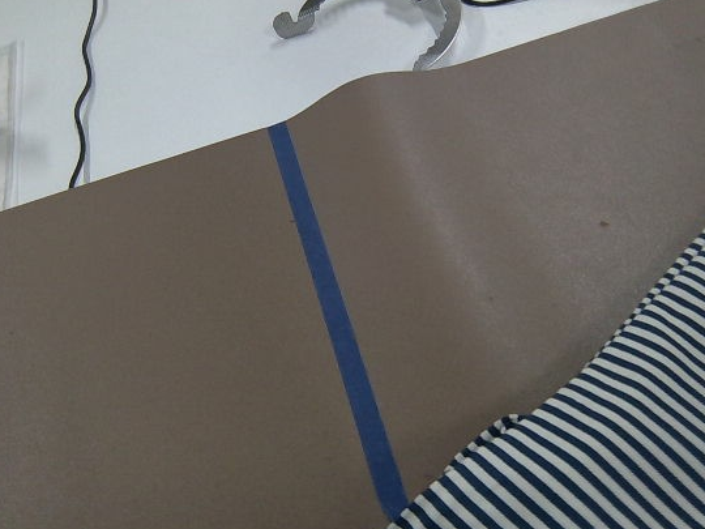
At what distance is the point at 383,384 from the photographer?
0.784 feet

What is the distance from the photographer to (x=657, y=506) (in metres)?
0.194

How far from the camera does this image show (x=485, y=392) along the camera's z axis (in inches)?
9.10

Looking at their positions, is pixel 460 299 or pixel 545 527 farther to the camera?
pixel 460 299

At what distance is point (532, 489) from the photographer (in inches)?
7.80

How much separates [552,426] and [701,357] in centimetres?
6.2

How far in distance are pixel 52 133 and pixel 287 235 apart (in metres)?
0.316

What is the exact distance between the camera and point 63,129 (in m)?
0.499

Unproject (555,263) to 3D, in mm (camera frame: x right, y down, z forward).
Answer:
(85, -1, 255)

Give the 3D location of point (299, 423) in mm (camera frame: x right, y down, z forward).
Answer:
(-21, 62, 236)

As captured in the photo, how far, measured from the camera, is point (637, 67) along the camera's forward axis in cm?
30.3

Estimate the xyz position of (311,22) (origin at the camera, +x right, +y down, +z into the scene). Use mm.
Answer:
(-34, -200, 508)

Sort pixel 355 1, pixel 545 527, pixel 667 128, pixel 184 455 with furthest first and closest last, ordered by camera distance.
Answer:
pixel 355 1 → pixel 667 128 → pixel 184 455 → pixel 545 527

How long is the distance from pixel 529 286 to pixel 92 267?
0.202 metres

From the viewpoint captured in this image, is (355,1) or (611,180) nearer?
(611,180)

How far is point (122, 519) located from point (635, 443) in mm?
188

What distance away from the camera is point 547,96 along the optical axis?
30.2 cm

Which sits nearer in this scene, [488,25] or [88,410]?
[88,410]

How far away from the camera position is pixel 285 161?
30.6 centimetres

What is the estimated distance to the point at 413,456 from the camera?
223 mm

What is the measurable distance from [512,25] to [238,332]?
0.361 meters

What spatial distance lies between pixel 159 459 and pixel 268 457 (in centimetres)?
4.4

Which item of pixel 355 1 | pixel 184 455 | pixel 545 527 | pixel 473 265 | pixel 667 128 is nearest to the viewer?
pixel 545 527
